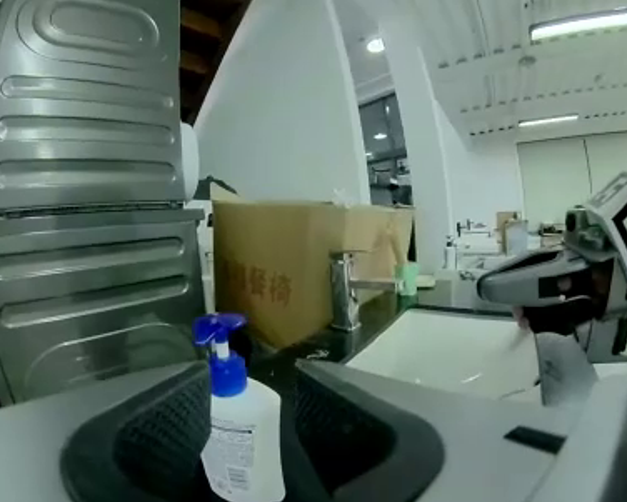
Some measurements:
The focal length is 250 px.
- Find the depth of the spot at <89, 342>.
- 14.5 inches
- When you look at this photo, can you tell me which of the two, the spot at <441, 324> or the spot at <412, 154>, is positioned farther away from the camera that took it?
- the spot at <412, 154>
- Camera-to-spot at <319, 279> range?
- 24.2 inches
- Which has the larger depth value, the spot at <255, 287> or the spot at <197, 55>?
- the spot at <197, 55>
